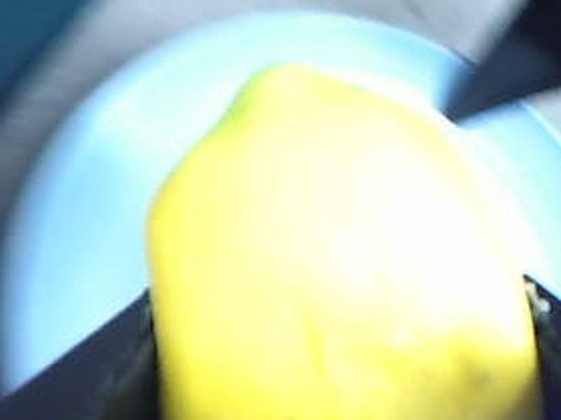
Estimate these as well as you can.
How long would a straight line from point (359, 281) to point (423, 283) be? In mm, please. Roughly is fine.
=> Best guess: 8 mm.
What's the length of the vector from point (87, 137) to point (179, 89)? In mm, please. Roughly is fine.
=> Somewhere around 43 mm.
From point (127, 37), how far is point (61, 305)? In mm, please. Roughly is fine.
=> I'd say 121 mm.
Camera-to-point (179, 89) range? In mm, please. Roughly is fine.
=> Approximately 378 mm.
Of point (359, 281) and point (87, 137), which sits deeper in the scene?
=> Point (87, 137) is deeper.
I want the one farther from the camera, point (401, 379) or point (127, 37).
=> Point (127, 37) is the more distant one.
